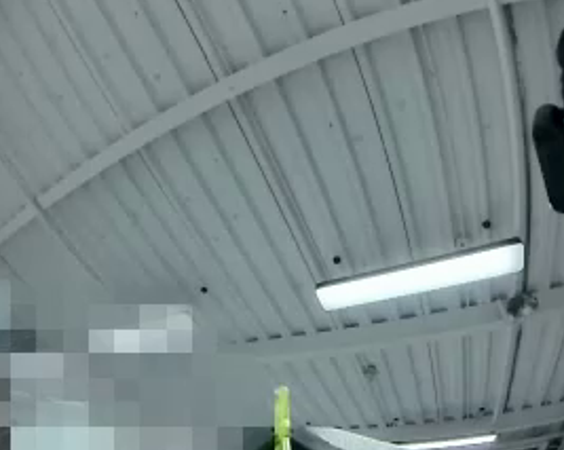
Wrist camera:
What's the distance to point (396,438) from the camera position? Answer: about 331 cm
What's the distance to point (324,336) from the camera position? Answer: about 263 cm
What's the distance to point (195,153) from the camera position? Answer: about 200 cm
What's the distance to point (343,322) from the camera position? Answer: about 258 cm
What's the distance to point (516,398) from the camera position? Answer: about 280 cm
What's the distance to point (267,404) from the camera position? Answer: about 352 cm
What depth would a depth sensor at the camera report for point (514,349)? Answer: about 244 cm
